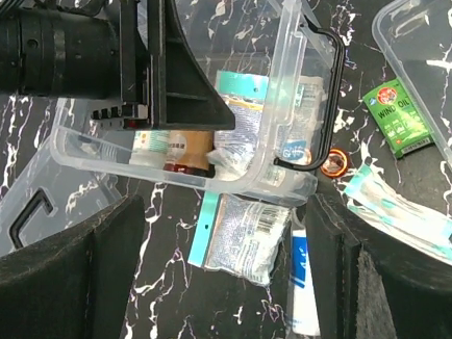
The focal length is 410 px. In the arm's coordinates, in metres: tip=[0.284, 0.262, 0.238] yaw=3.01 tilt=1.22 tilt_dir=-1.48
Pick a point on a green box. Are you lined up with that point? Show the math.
Green box: at (397, 114)
Going straight down, the gripper lands at: (368, 239)
Offset right in the image ≈ 0.036 m
Offset up in the image ≈ 0.094 m
Image right, in the arm's axes = (cos(yaw), sin(yaw)) = (cos(3.01), sin(3.01)) = (-0.991, 0.131)
Image up, in the arm's axes = (-sin(yaw), cos(yaw)) = (-0.131, -0.991)
Move = offset right × image right + offset up × image up = 0.036 × (-0.991, 0.131) + 0.094 × (-0.131, -0.991) = (-0.048, -0.088) m
Goal = tip + move = (0.284, 0.262) + (-0.048, -0.088) = (0.236, 0.174) m
Length of the move = √((-0.048)² + (-0.088)²) = 0.100 m
Lined up (within 0.02 m)? 0.100 ≥ 0.02, so no
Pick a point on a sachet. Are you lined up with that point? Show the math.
Sachet: at (246, 233)
Going straight down, the gripper lands at: (368, 239)
Offset right in the image ≈ -0.106 m
Offset up in the image ≈ 0.008 m
Image right, in the arm's axes = (cos(yaw), sin(yaw)) = (cos(3.01), sin(3.01)) = (-0.991, 0.131)
Image up, in the arm's axes = (-sin(yaw), cos(yaw)) = (-0.131, -0.991)
Move = offset right × image right + offset up × image up = -0.106 × (-0.991, 0.131) + 0.008 × (-0.131, -0.991) = (0.104, -0.022) m
Goal = tip + move = (0.284, 0.262) + (0.104, -0.022) = (0.388, 0.240) m
Length of the move = √(0.104² + (-0.022)²) = 0.106 m
Lined up (within 0.02 m)? 0.106 ≥ 0.02, so no
